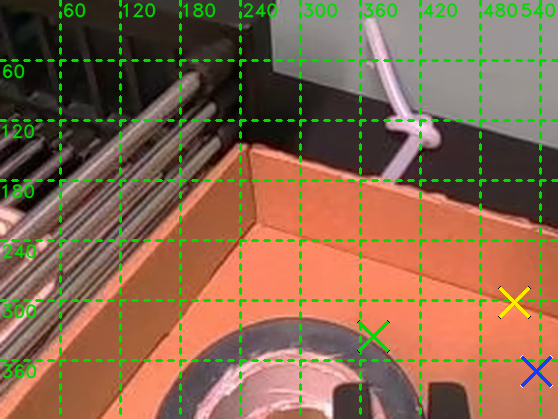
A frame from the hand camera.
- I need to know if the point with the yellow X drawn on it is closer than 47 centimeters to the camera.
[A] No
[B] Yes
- B
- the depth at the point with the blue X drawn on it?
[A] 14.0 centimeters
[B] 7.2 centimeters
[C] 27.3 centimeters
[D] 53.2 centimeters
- C
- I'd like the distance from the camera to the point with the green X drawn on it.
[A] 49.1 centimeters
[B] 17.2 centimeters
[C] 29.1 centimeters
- C
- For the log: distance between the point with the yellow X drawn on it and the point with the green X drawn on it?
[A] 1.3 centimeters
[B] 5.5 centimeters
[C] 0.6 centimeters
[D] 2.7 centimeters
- B
